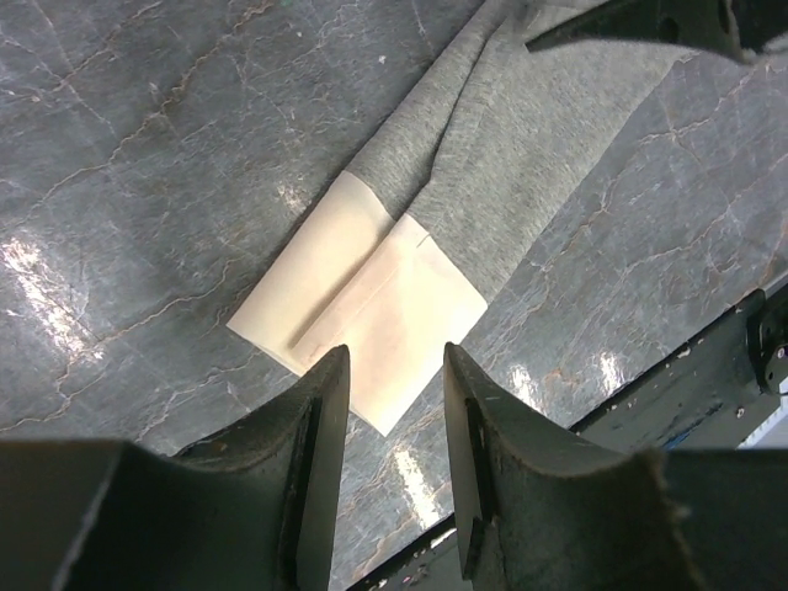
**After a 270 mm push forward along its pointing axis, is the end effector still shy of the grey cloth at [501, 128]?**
No.

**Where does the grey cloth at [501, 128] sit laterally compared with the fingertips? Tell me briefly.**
Roughly 46 mm right.

